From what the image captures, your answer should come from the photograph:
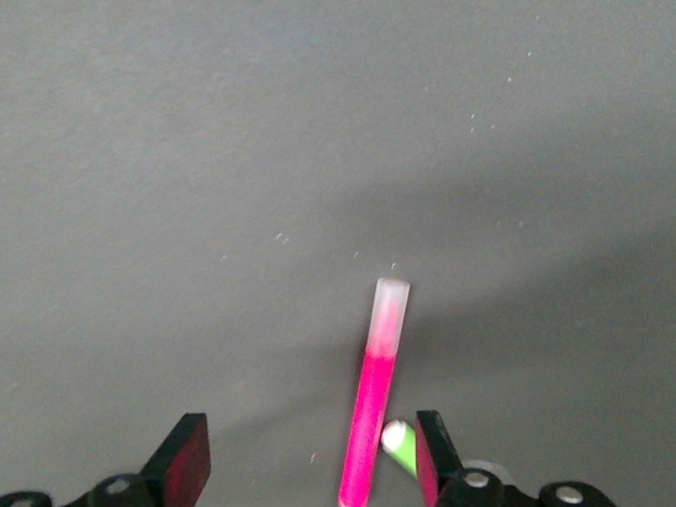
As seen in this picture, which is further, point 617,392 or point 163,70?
point 617,392

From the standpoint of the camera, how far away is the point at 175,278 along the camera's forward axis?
233mm

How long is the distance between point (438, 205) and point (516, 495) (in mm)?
139

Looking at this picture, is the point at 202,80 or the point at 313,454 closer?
the point at 202,80

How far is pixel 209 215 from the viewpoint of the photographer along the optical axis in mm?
226

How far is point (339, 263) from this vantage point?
0.759 ft

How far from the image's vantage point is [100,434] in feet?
0.834

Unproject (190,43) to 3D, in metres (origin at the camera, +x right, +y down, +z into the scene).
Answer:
(-0.063, -0.090, 0.208)

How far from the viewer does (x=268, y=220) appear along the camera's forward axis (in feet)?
0.743

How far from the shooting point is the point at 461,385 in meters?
0.247

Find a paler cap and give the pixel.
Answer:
[389,316]

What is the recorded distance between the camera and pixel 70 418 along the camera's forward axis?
25.2 cm

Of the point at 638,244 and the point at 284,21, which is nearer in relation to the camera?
the point at 284,21

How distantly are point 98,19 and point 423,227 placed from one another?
16.8 centimetres

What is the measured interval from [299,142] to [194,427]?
13.0 centimetres

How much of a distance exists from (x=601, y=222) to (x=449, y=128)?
0.087 m

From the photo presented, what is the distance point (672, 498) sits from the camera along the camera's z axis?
0.264 meters

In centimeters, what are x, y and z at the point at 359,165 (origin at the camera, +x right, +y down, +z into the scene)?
(1.0, -4.0, 22.0)
